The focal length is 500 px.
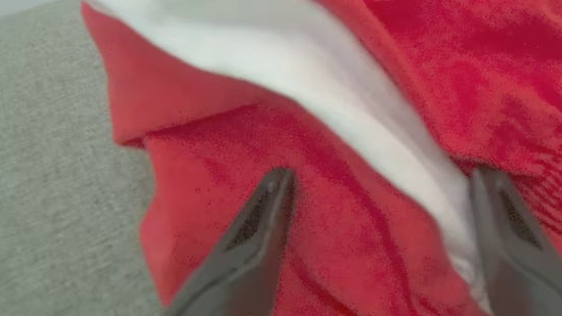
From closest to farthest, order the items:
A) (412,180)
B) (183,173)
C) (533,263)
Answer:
(533,263) → (412,180) → (183,173)

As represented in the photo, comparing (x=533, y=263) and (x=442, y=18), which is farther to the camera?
(x=442, y=18)

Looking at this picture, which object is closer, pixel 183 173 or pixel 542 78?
pixel 542 78

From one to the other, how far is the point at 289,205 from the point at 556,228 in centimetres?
5.8

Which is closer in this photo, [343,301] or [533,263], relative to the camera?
[533,263]

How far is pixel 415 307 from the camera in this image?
9.6 cm

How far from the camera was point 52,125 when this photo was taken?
168 mm

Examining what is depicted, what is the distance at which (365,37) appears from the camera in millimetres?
101

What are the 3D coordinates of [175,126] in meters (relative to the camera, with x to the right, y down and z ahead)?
(-0.024, -0.008, 0.126)

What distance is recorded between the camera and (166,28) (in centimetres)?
11.3

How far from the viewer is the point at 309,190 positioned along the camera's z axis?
0.365ft

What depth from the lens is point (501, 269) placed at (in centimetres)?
8.0

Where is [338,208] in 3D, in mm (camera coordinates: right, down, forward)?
(13, 11, 108)

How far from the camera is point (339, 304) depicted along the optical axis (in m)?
0.105

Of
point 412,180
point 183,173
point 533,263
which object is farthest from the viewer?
point 183,173

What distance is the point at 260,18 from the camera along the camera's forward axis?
107 millimetres

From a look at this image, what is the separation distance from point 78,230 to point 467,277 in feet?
0.318

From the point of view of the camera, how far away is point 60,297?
12.2cm

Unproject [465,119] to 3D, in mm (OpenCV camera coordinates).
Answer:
(40, -9, 103)

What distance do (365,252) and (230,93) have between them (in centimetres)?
4.7

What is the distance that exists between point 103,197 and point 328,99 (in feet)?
0.243

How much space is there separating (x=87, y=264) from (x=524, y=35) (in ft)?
0.375
